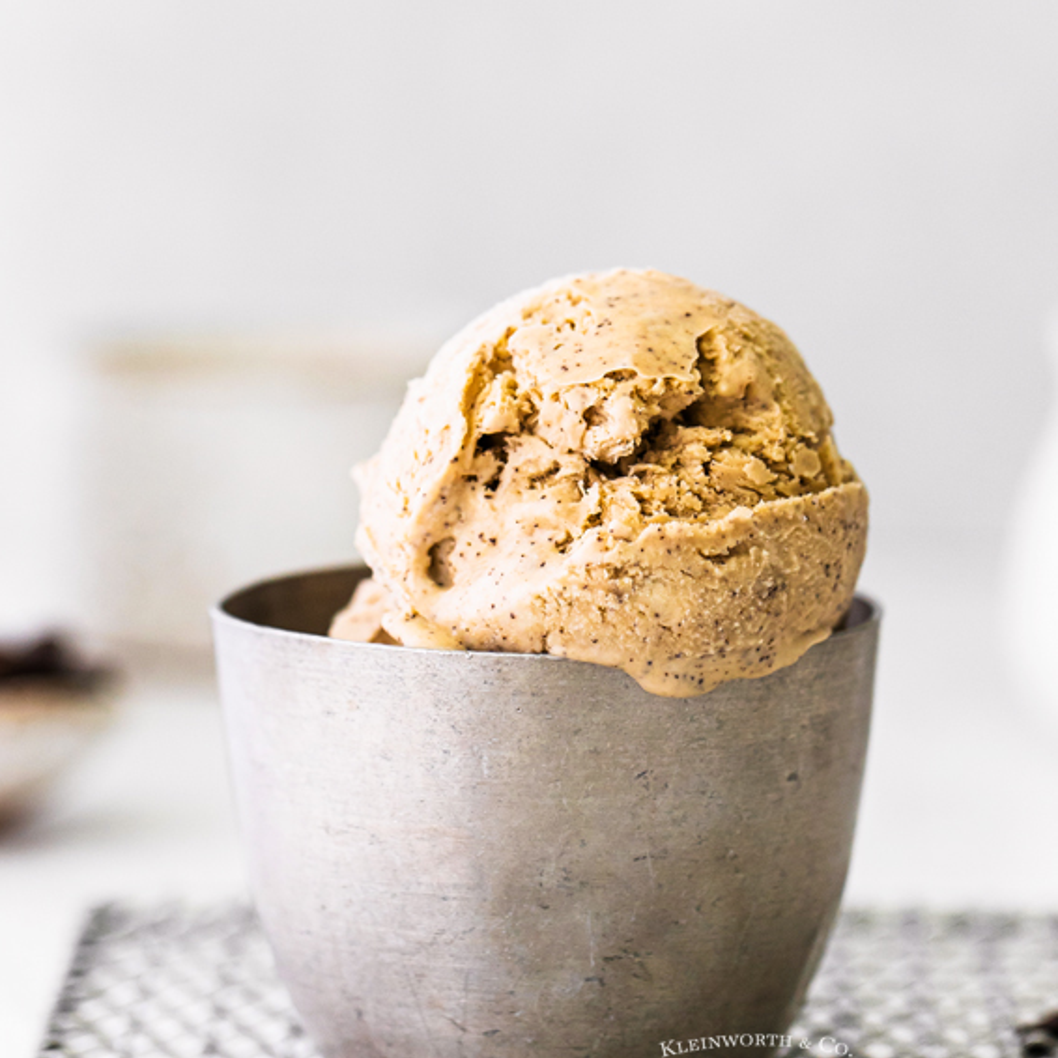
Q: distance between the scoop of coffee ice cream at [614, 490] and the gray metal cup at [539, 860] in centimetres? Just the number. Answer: 4.4
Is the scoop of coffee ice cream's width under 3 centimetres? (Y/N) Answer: N
